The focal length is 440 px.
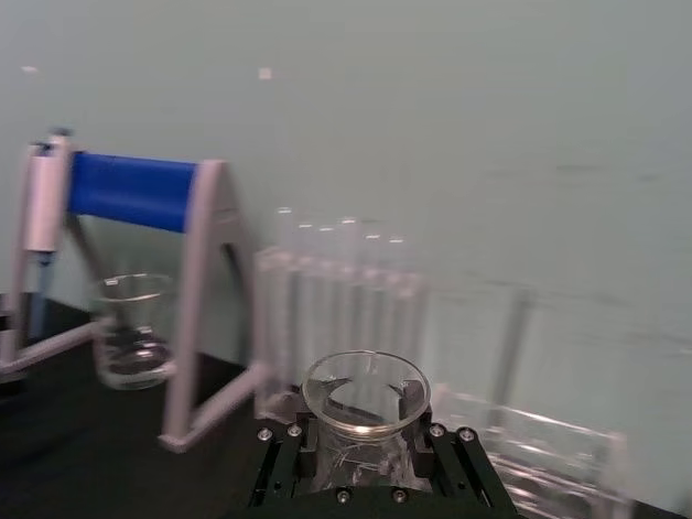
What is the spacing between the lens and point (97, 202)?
46.8 centimetres

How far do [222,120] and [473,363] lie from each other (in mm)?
381

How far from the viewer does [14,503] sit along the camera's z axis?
1.160 ft

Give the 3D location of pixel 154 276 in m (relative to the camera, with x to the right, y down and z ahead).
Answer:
(-0.245, 0.021, 0.552)

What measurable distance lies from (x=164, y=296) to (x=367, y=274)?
259 millimetres

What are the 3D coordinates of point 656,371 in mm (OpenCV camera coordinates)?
(257, 93, 358)

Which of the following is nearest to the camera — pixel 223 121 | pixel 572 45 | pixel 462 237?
pixel 572 45

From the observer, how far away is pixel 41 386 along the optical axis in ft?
1.661

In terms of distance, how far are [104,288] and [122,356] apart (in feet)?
0.294

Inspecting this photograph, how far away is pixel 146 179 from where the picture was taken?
0.439 m

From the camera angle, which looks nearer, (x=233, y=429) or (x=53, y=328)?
(x=233, y=429)

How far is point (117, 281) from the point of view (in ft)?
1.796

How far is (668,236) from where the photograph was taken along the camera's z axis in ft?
1.084

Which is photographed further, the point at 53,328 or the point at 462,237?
the point at 53,328

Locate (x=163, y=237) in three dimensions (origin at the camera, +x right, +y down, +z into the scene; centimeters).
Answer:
(-25.1, -3.0, 59.4)

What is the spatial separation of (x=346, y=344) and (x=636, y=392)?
10.75 inches

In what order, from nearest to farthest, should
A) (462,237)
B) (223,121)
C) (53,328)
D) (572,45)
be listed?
(572,45), (462,237), (223,121), (53,328)

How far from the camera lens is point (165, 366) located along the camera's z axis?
54.1 centimetres

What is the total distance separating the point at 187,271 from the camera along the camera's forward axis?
0.406 m

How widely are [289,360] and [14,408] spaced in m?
0.300

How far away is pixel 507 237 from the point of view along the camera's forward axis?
385 millimetres

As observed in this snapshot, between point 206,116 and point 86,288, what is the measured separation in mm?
387
